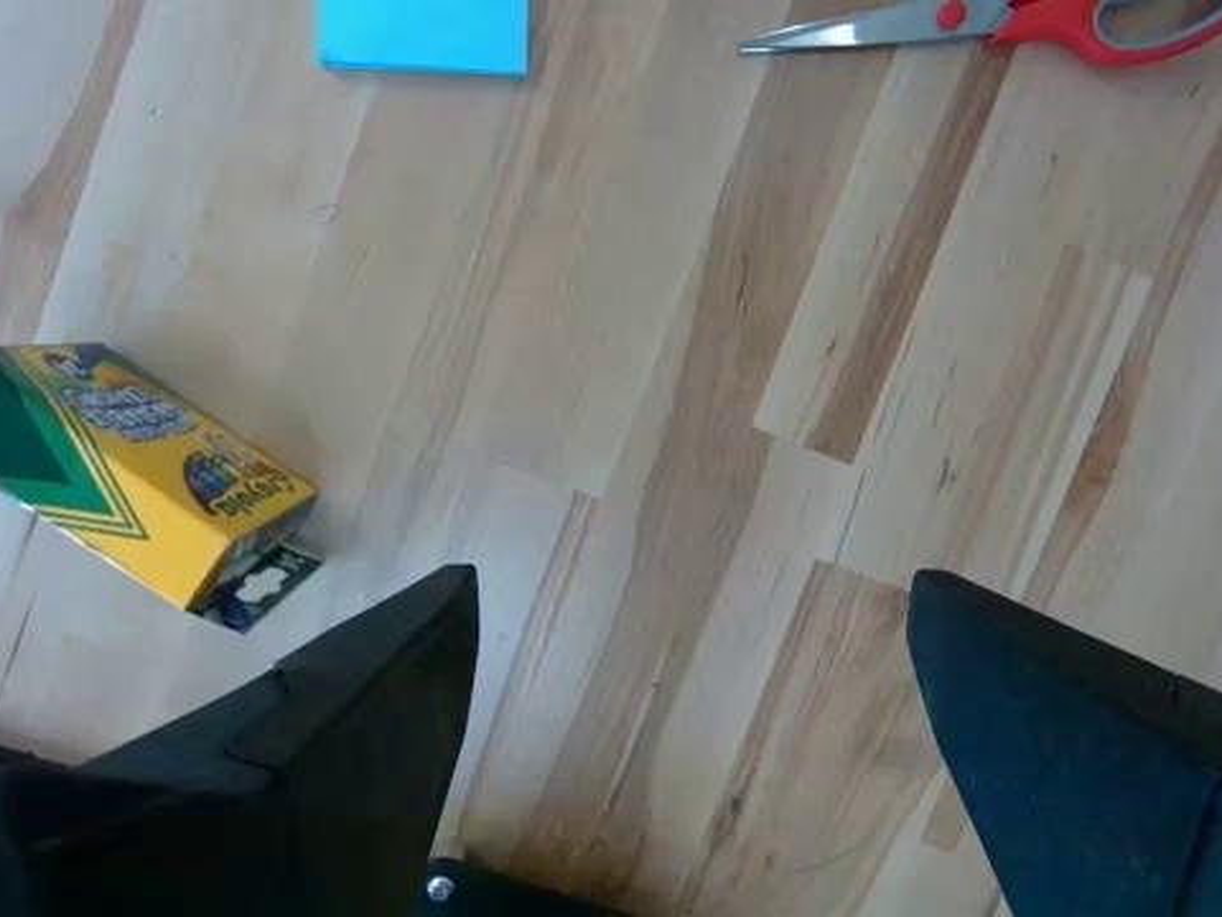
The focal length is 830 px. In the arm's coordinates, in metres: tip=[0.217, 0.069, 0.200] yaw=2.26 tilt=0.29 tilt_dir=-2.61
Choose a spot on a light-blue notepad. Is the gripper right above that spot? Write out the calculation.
Light-blue notepad: pixel (403, 47)
Where the gripper would land: (639, 478)
Gap right in the image ≈ -0.087 m
Gap up in the image ≈ 0.162 m
Image right, in the arm's axes = (cos(yaw), sin(yaw)) = (cos(2.26), sin(2.26)) = (-0.636, 0.772)
Image up, in the arm's axes = (-sin(yaw), cos(yaw)) = (-0.772, -0.636)
Move = gap right * image right + gap up * image up = -0.087 * (-0.636, 0.772) + 0.162 * (-0.772, -0.636) = (-0.070, -0.170) m
Goal = tip + move = (0.217, 0.069) + (-0.070, -0.170) = (0.147, -0.101) m
Distance to move = sqrt((-0.070)^2 + (-0.170)^2) = 0.184 m
Lined up (within 0.02 m)? 0.184 >= 0.02, so no
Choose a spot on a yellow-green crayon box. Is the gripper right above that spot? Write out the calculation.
Yellow-green crayon box: pixel (57, 421)
Where the gripper would land: (639, 478)
Gap right in the image ≈ -0.178 m
Gap up in the image ≈ 0.025 m
Image right, in the arm's axes = (cos(yaw), sin(yaw)) = (cos(2.26), sin(2.26)) = (-0.636, 0.772)
Image up, in the arm's axes = (-sin(yaw), cos(yaw)) = (-0.772, -0.636)
Move = gap right * image right + gap up * image up = -0.178 * (-0.636, 0.772) + 0.025 * (-0.772, -0.636) = (0.094, -0.153) m
Goal = tip + move = (0.217, 0.069) + (0.094, -0.153) = (0.311, -0.084) m
Distance to move = sqrt(0.094^2 + (-0.153)^2) = 0.180 m
Lined up (within 0.02 m)? 0.180 >= 0.02, so no
